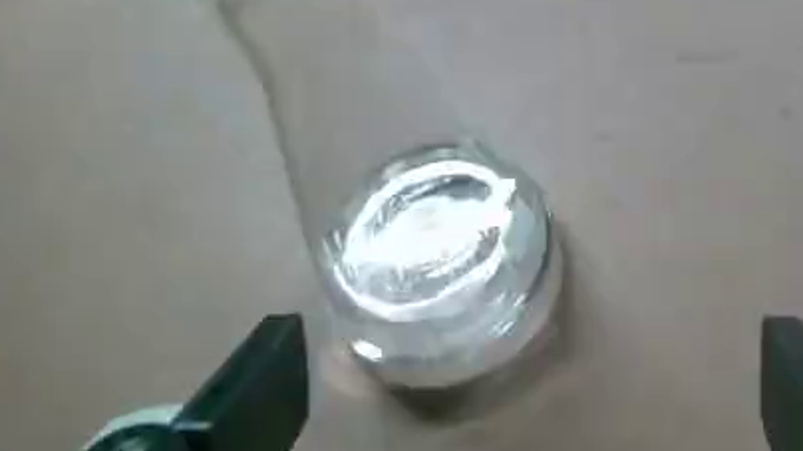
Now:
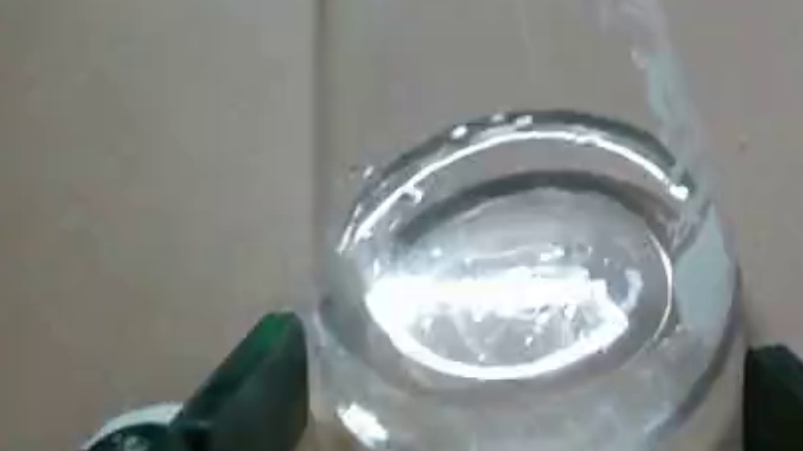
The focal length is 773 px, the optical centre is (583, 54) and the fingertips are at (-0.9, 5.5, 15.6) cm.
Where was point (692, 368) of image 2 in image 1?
[532, 267]
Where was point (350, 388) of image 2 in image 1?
[354, 334]
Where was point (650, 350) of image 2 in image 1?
[505, 265]
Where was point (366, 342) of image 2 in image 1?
[357, 309]
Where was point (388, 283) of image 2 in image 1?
[360, 274]
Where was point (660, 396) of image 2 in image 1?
[517, 288]
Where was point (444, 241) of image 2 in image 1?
[382, 240]
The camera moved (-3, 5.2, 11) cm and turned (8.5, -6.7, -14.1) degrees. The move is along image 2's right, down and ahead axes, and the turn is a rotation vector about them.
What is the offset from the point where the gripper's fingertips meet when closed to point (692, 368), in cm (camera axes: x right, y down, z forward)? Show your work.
Match in image 1: (532, 267)
Lens distortion: small
Corrected for the turn = (532, 267) rotated by (-8.5, 6.7, 14.1) degrees = (554, 385)
Disparity in x = 554 - 692 = -138 px
Pixels from centre = 554 - 583 = -29 px
Depth = (focal length * move right - pixels from centre * move ahead) / disparity = (773 * (-3) - (-29) * 11) / (-138) = (-2319 - (-319)) / (-138) = -2000 / (-138) = 14.5 cm
Right of the camera = (x - centre x) * depth / focal length = (692 - 583) * 14.5 / 773 = 2.0 cm
Down from the camera = (y - centre y) * depth / focal length = (368 - 54) * 14.5 / 773 = 5.9 cm
From the fingertips = (right, down, depth) - fingertips = (2.0, 5.9, 14.5) - (-0.9, 5.5, 15.6) = (2.9, 0.4, -1.1) cm
Is that point where the fingertips would close? maybe
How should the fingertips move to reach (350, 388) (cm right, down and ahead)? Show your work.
Match in image 1: (354, 334)
Lens distortion: small, but the shift is too small to rely on once the turn is undone
Estimated depth ≈ 13.8 cm
Right of the camera = (x - centre x) * depth / focal length = (350 - 583) * 13.8 / 773 = -4.2 cm
Down from the camera = (y - centre y) * depth / focal length = (388 - 54) * 13.8 / 773 = 6.0 cm
From the fingertips = (right, down, depth) - fingertips = (-4.2, 6.0, 13.8) - (-0.9, 5.5, 15.6) = (-3.3, 0.5, -1.8) cm
Is that point where the fingertips would close? maybe
